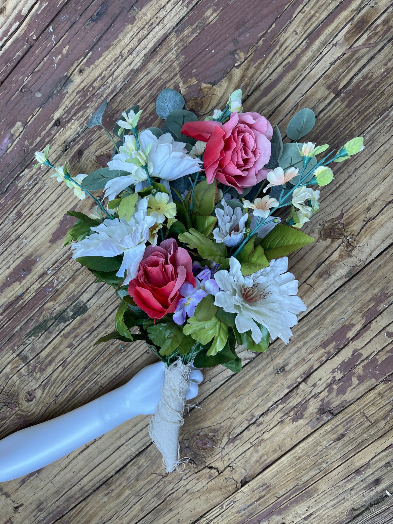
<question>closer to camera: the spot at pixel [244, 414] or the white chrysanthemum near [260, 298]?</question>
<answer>The white chrysanthemum near [260, 298]</answer>
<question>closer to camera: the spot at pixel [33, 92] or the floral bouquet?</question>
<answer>The floral bouquet</answer>
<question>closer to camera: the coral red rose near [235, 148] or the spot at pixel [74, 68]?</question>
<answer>The coral red rose near [235, 148]</answer>
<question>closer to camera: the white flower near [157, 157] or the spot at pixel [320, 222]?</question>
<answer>The white flower near [157, 157]</answer>
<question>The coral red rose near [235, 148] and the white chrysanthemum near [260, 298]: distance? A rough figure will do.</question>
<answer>16 cm</answer>
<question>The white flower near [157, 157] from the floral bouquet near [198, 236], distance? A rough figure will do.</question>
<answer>9 cm</answer>
